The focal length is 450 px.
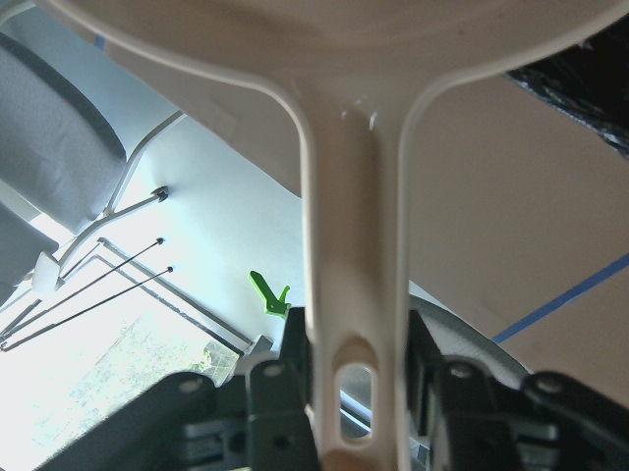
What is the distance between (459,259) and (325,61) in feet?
1.00

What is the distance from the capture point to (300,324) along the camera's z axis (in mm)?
139

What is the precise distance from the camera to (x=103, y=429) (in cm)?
8.7

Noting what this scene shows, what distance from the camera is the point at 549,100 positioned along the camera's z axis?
236 mm

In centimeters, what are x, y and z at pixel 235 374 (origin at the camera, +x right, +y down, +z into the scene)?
(-2.1, 3.5, 11.5)

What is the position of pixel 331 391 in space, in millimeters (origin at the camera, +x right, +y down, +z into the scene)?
(4, 47, 137)

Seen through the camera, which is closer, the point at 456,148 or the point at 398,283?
the point at 398,283

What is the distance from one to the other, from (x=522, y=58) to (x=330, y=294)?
0.275ft

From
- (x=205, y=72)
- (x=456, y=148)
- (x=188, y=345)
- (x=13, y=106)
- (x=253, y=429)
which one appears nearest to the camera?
(x=253, y=429)

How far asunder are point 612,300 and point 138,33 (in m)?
0.40

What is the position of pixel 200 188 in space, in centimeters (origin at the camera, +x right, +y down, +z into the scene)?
(-40.0, -15.5, 154.5)

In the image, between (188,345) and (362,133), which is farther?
(188,345)

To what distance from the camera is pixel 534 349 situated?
42.2 centimetres

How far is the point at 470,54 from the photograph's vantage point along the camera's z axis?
12.8 centimetres

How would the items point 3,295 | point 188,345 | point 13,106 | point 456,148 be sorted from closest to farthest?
1. point 456,148
2. point 13,106
3. point 3,295
4. point 188,345

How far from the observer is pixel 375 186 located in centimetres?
13.2

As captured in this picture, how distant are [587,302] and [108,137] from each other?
42.19 inches

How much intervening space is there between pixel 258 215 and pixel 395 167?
140.7 cm

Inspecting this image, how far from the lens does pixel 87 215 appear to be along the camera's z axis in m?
1.25

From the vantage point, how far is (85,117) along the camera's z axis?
1.08 metres

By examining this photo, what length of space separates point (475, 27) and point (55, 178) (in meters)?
1.31

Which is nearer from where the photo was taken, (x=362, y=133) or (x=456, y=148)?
(x=362, y=133)

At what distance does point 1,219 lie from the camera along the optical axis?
1.25m
